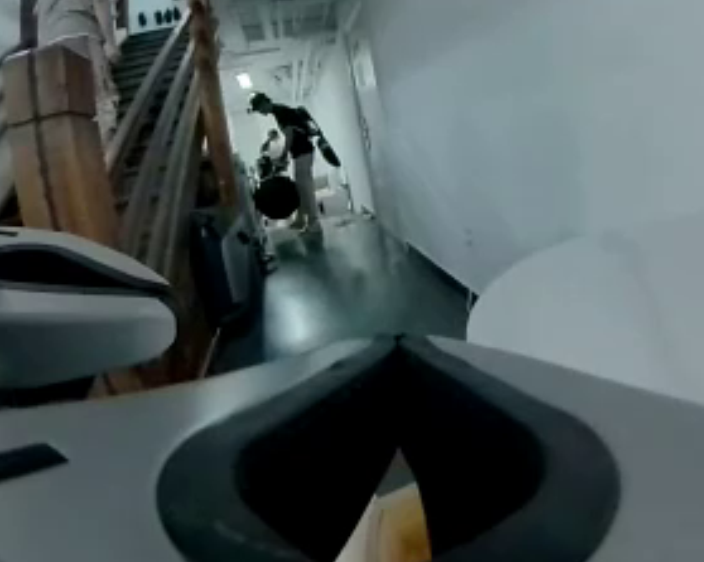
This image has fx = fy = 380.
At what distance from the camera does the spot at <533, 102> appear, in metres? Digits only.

0.988

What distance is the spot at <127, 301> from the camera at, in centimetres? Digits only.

15.8

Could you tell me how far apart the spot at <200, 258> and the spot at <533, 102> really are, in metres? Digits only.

1.809

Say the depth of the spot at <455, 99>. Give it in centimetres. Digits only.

149.6

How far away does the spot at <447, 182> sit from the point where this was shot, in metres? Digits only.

1.907

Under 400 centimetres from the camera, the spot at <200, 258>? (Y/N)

Y

